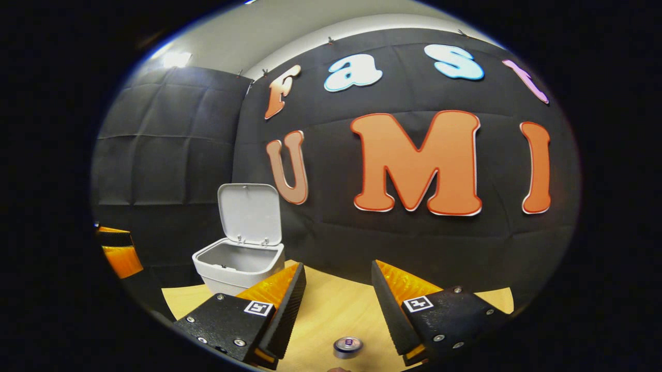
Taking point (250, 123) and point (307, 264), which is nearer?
point (307, 264)

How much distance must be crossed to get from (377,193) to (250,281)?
372 millimetres

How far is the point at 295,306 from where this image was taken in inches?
3.56

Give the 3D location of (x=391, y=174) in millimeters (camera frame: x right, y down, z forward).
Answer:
(148, -46, 383)

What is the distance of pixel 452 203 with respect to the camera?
303mm

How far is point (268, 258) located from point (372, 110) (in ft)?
1.833

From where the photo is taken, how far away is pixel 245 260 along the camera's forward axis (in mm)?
415

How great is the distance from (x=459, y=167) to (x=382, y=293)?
1.129 feet

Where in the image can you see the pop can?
(348, 346)

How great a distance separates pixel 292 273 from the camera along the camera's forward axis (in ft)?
0.408

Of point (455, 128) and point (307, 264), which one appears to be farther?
point (307, 264)

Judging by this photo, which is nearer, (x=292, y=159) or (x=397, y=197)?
(x=397, y=197)

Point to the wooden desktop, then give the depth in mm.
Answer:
[336,310], 370 mm

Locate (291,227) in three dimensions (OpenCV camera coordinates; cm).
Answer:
(-15.7, 16.4, 63.5)

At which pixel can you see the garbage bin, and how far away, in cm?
(235, 266), 39.7 cm

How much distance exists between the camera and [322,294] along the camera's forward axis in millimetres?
462

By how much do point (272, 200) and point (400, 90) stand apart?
1.619 ft

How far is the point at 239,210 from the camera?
0.401 meters

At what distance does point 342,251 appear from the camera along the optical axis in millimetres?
516

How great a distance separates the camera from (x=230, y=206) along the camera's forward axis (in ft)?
1.298
